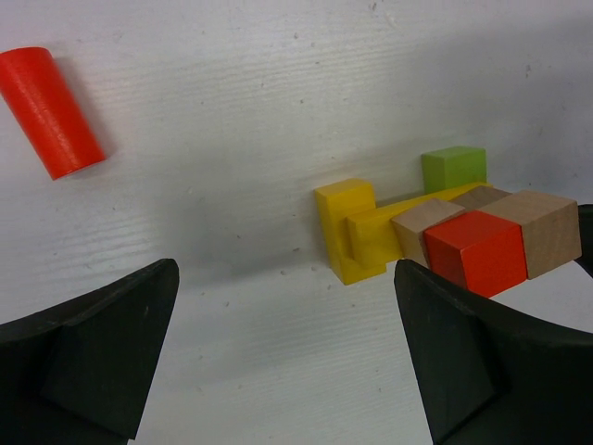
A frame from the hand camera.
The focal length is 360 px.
[request] Would you say the red cylinder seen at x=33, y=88 is less than 30 cm from the gripper's fingertips?
[reply] yes
[request] Sighting down the gripper, is the green block seen at x=449, y=167 within 4 cm of that line?
[reply] no
[request] How far apart are the fingertips and the yellow block seen at x=345, y=198? Give it in cm.
[reply] around 5.7 cm
[request] Where is the red cube left-right relative to the gripper fingers, and how far? Give it in cm.
[reply] 7.4 cm right
